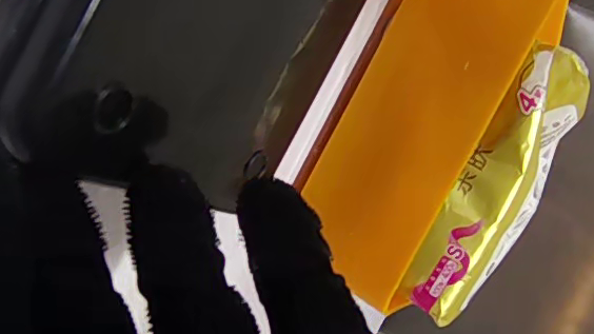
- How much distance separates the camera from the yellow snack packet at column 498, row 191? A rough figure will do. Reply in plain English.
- Approximately 248 millimetres.
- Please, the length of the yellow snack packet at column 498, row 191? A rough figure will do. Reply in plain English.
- 126 millimetres or so.
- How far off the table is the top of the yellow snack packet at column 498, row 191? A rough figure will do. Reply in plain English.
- It reaches 88 millimetres.
